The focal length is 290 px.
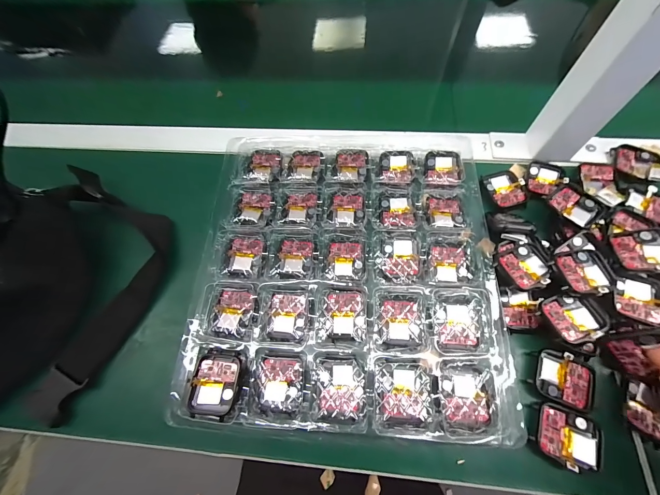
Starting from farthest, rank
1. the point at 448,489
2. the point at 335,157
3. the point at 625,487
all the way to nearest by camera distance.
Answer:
the point at 448,489
the point at 335,157
the point at 625,487

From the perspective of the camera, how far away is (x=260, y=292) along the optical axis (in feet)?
0.849

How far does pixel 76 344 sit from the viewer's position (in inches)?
9.87

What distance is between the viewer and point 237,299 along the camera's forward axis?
10.55 inches

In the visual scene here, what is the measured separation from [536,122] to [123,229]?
18.47 inches

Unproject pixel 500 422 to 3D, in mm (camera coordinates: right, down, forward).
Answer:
(125, 128, 212)

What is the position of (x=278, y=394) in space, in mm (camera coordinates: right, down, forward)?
(-41, 116, 229)

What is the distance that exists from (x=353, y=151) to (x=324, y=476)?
34.1cm

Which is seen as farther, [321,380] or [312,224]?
[312,224]

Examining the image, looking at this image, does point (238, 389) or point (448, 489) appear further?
point (448, 489)

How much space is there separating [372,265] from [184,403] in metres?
0.189

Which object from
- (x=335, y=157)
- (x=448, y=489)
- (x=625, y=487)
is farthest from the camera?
(x=448, y=489)

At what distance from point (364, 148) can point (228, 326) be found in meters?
0.231

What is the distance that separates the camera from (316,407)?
22.4 centimetres

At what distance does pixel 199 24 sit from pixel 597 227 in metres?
1.026

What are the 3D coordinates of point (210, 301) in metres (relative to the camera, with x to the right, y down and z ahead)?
(-0.108, 0.049, 0.262)

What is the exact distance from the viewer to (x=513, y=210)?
0.296 metres

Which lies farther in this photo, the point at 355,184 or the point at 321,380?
the point at 355,184

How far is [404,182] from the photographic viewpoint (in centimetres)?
30.4

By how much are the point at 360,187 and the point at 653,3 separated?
23.7 centimetres

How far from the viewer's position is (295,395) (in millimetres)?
229

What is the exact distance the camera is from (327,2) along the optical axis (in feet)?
1.741

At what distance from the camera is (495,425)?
21.2 cm
